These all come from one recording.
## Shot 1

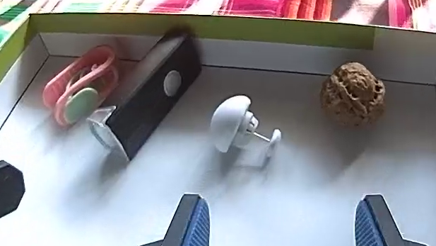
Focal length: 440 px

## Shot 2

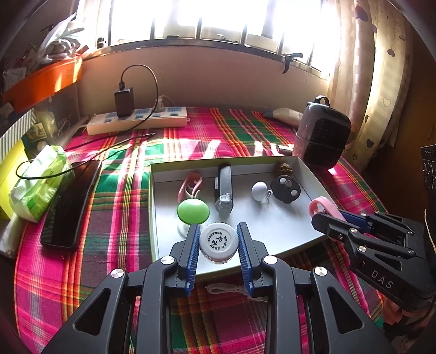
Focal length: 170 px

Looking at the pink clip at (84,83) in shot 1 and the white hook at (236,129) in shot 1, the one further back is the pink clip.
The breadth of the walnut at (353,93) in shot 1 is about 2.9cm.
